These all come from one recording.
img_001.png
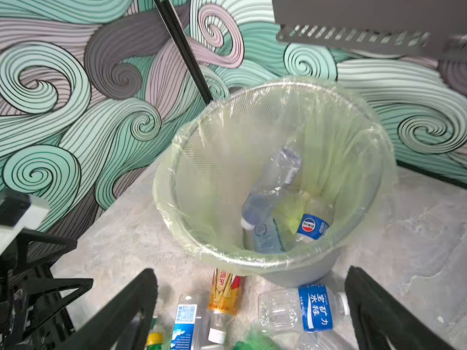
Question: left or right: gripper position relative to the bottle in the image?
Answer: Left

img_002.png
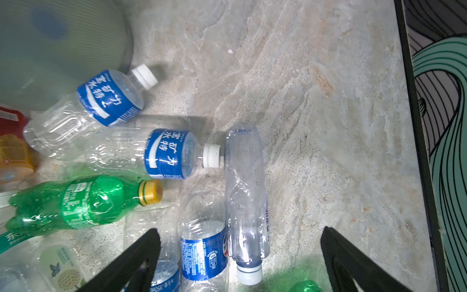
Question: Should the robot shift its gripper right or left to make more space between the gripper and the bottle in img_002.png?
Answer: Right

